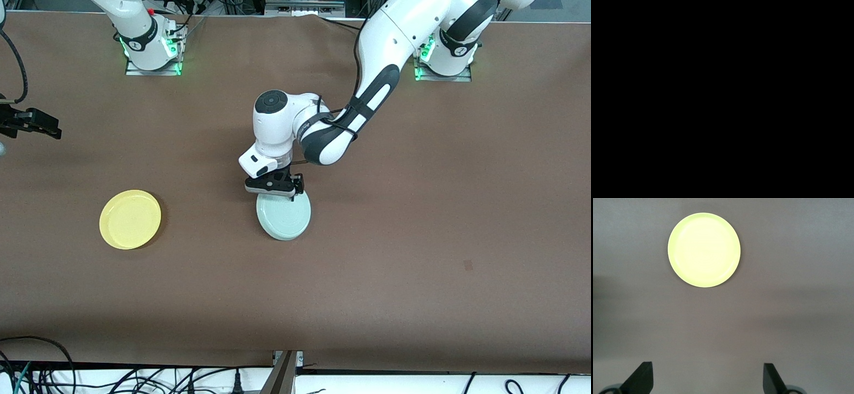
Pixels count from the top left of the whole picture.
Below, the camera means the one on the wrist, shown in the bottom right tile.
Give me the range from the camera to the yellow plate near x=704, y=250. It's 49.4 cm away.
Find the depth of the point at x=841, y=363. 55.9 cm.
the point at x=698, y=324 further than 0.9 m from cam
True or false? False
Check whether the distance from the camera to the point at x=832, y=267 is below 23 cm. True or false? False
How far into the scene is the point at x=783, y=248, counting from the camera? Approximately 49.5 cm.
